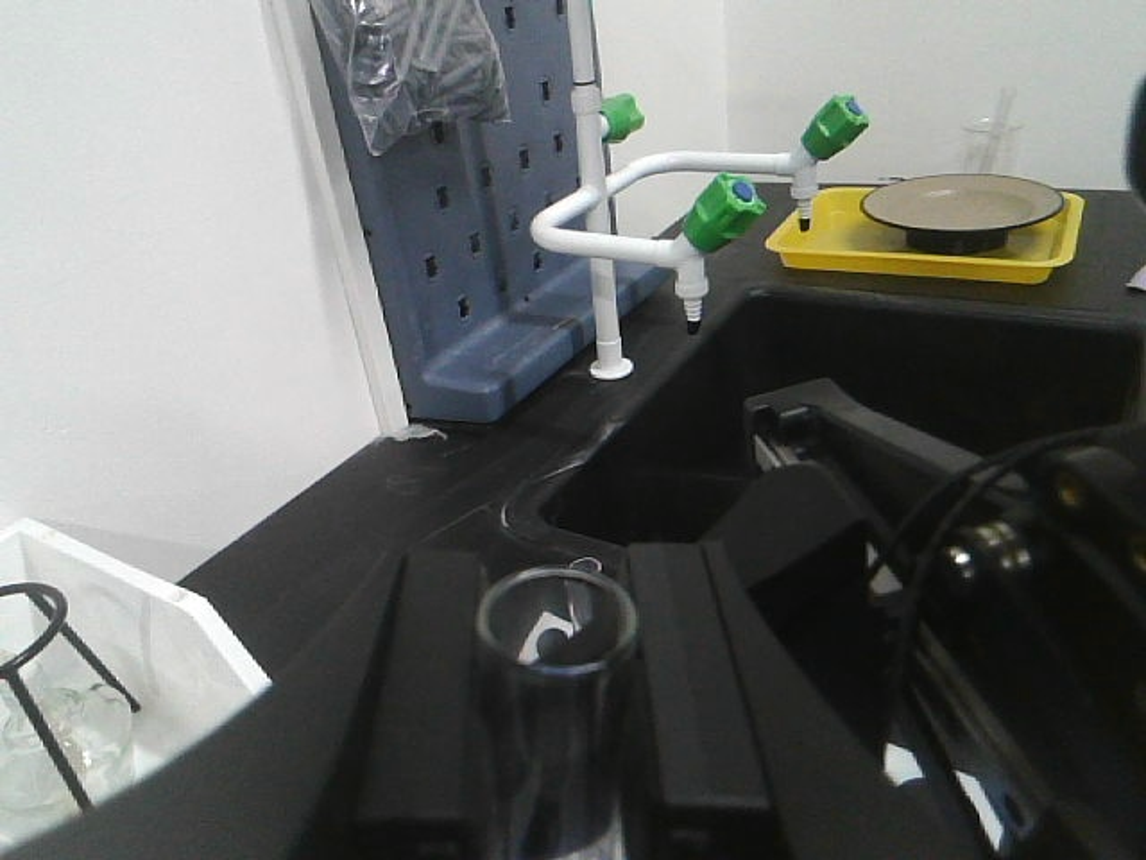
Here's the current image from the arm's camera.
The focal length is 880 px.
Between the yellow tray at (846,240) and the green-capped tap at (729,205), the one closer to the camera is the green-capped tap.
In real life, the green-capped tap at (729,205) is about 0.059 m long.
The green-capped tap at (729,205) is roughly 0.041 m across.
